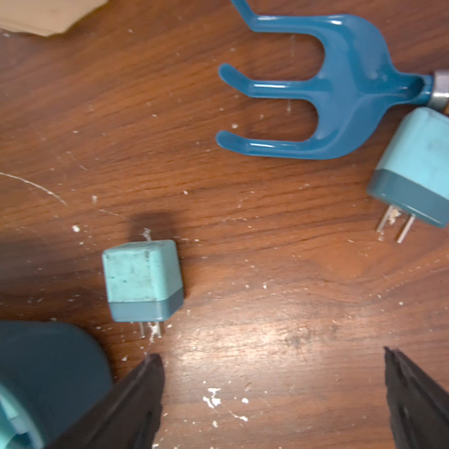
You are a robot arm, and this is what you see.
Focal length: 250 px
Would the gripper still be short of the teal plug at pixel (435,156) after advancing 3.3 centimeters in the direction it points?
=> Yes
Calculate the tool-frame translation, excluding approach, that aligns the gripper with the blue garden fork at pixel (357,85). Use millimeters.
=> Right 48 millimeters, up 91 millimeters
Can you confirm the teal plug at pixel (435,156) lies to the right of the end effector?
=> Yes
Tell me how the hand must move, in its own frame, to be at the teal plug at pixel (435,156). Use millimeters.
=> Right 80 millimeters, up 61 millimeters, forward 62 millimeters
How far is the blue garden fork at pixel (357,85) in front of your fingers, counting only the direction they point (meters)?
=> ~0.095 meters
